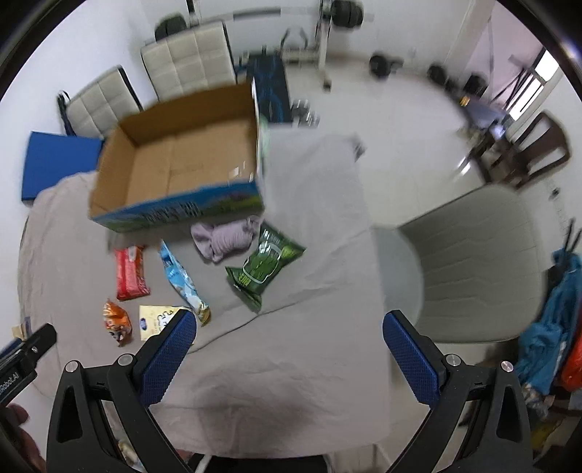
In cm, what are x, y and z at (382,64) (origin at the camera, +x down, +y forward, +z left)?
(-160.9, 135.9, -83.7)

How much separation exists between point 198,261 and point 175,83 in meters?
0.894

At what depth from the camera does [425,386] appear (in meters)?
0.064

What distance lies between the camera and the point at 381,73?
144.9cm

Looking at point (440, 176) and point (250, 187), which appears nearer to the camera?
point (250, 187)

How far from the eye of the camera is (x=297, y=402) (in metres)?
0.302

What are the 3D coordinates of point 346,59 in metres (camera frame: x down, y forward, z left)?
(-1.829, 1.574, -0.575)

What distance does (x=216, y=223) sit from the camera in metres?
0.377

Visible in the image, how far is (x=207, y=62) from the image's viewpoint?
2.159 feet

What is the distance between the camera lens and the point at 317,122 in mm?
1223

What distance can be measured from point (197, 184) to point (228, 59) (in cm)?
70.8

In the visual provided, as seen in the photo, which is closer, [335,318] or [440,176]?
[335,318]

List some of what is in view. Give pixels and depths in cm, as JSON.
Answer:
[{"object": "green packet", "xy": [266, 262], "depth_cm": 35.2}, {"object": "red packet", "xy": [131, 273], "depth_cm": 34.9}, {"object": "empty cardboard box", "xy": [182, 159], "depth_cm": 41.2}, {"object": "orange snack bag", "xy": [116, 320], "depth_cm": 32.3}, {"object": "yellow tissue pack", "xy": [156, 322], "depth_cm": 33.3}, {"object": "light blue packet", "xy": [182, 280], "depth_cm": 34.5}]

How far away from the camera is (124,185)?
1.216 ft

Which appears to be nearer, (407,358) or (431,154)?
(407,358)

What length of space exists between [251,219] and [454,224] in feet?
1.787

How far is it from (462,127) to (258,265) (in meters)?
2.243

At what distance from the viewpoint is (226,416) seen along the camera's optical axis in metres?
0.295
